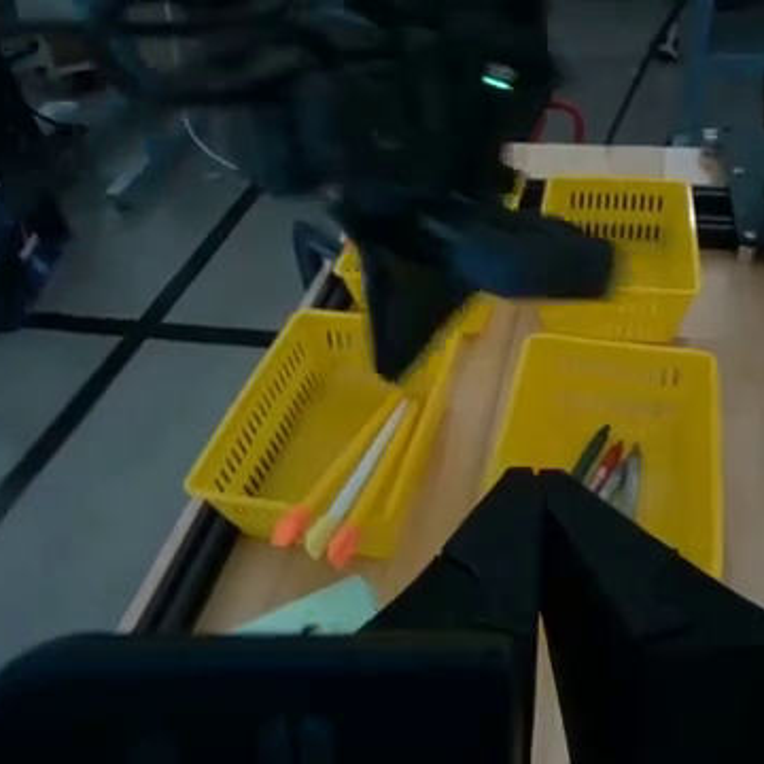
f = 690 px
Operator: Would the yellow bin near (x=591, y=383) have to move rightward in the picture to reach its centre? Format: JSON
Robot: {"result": "no"}
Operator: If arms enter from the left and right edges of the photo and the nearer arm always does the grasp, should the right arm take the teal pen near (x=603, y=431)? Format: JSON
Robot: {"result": "yes"}
